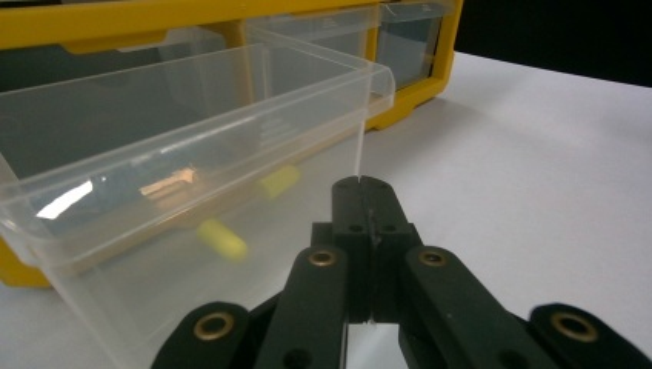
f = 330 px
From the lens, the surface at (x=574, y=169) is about 26.6 cm away.
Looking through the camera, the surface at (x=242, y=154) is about 9.0 cm away.
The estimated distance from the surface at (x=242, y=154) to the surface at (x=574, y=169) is 28.3 cm.
